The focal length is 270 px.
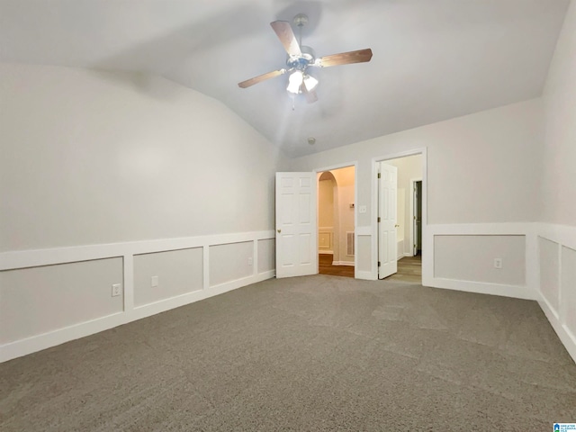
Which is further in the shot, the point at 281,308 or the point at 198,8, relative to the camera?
the point at 281,308

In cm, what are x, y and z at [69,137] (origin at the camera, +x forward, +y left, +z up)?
(246, 197, 71)

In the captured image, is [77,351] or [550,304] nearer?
[77,351]

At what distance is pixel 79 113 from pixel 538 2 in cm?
405

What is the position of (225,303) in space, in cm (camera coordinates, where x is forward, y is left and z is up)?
(343, 79, -111)

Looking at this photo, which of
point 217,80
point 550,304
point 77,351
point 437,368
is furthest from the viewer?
point 217,80

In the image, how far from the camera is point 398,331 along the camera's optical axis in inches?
97.7

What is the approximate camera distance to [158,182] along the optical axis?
318cm

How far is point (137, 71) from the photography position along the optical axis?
9.68 feet

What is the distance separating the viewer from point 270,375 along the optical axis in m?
1.80

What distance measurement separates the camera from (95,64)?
2559mm

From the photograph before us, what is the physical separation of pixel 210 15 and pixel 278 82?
1.29 meters

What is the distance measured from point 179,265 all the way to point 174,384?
1858 millimetres

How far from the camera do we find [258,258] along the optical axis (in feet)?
15.5

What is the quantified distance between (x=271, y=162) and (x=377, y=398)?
4.14m

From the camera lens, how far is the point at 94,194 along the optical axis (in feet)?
8.56

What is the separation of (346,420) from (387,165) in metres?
4.29

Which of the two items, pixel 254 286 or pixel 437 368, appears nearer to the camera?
pixel 437 368

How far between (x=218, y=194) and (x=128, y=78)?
5.61 ft

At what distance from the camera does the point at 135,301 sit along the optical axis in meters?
2.95

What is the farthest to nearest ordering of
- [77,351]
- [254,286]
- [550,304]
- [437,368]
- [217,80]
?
[254,286]
[217,80]
[550,304]
[77,351]
[437,368]

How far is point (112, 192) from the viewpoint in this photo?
2.75 m

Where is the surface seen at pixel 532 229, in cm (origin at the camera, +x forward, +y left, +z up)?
(329, -295, -16)
